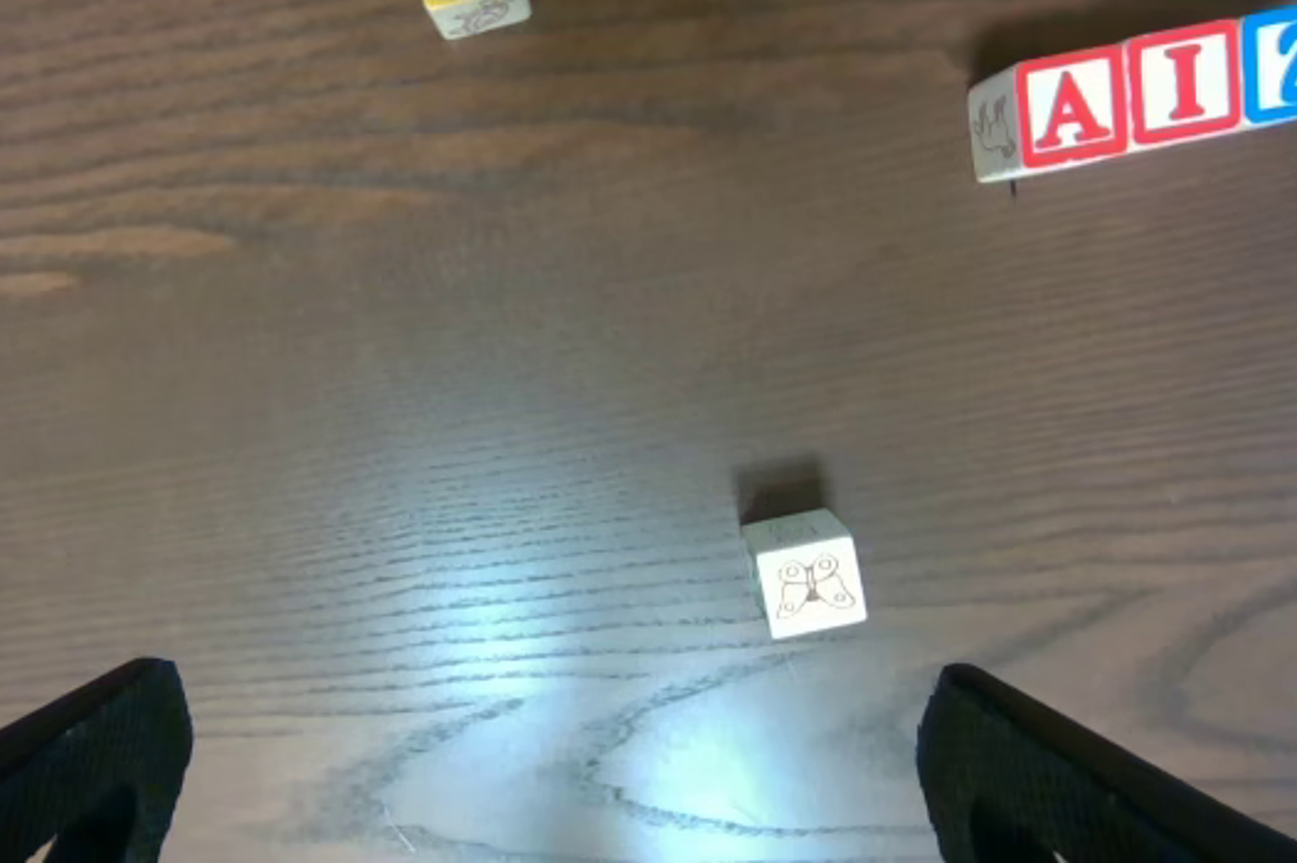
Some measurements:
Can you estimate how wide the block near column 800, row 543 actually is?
3cm
